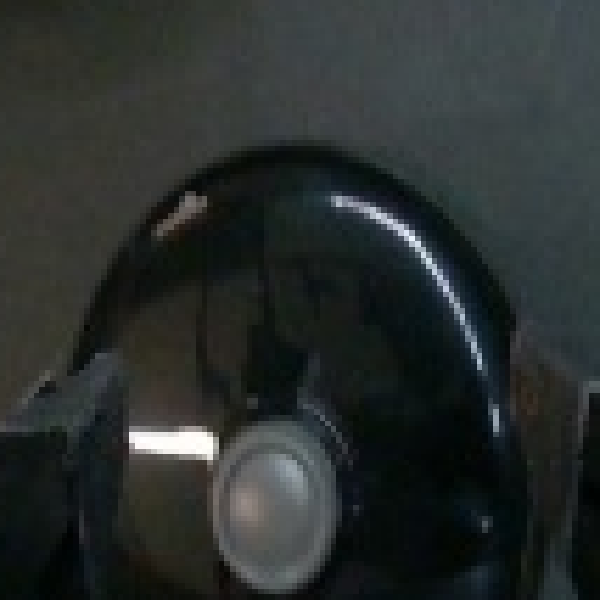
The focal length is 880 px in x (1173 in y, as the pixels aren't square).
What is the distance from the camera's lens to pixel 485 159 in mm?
213

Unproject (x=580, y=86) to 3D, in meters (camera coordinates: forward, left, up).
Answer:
(0.208, -0.066, 0.038)

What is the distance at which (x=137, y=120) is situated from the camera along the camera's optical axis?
22.8cm

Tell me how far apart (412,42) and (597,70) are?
0.143ft

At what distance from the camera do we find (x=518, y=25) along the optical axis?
21.0 cm

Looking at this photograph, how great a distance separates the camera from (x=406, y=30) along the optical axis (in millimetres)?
215

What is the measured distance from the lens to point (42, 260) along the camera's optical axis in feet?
0.77

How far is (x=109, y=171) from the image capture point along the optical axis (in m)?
0.23

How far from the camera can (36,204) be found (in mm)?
235

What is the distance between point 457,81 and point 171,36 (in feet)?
0.24

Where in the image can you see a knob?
(277, 490)

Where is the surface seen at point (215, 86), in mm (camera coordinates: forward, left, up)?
(224, 22, 41)

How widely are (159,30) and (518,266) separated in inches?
3.97

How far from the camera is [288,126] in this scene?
0.726ft

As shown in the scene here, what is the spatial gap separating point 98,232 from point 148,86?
3.2cm
